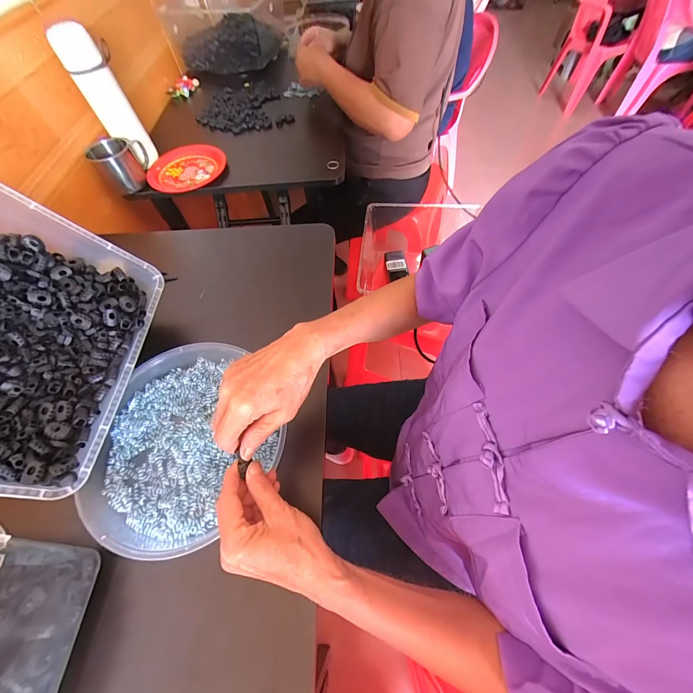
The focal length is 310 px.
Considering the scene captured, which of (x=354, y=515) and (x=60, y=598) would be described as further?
(x=354, y=515)

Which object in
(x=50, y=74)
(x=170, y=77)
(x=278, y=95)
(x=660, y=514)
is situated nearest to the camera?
(x=660, y=514)

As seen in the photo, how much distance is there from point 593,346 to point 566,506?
94 millimetres

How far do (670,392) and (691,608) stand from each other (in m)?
0.093

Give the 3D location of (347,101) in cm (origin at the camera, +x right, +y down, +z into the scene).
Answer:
(0.2, -52.4, 66.4)

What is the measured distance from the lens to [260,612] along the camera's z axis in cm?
31.7

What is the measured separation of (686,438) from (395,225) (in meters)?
0.999

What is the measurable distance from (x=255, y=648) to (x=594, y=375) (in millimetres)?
376

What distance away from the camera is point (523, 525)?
0.682 feet

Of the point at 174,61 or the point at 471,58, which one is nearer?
the point at 174,61

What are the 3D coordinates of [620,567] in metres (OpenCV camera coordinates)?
(0.140, 0.112, 0.158)

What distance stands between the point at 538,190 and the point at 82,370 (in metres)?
0.494

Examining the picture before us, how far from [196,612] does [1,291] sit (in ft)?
1.351

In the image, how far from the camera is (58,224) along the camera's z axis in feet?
1.217

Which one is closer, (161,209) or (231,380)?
(231,380)

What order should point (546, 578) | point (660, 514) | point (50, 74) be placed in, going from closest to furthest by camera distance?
1. point (660, 514)
2. point (546, 578)
3. point (50, 74)

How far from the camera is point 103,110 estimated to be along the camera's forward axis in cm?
60.6

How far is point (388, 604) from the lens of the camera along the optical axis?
24.9 cm

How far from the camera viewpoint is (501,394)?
235 mm

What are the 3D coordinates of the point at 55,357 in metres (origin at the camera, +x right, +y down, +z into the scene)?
(-0.342, 0.013, 0.365)

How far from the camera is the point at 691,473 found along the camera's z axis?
4.40 inches

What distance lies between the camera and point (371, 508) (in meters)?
0.498

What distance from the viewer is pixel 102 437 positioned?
0.337m
